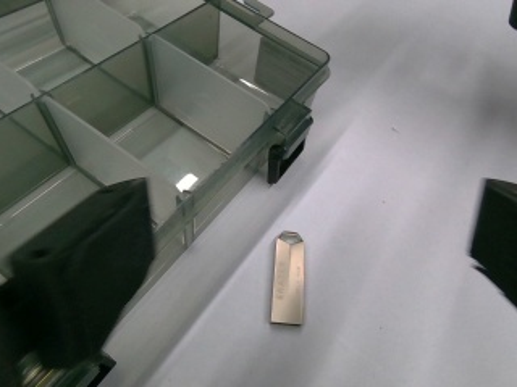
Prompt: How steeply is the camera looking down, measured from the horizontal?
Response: 58°

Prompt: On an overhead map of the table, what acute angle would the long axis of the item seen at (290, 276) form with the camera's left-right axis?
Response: 86°

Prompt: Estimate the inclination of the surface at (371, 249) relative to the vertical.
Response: 90°

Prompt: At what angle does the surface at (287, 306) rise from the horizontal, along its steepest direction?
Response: 4°

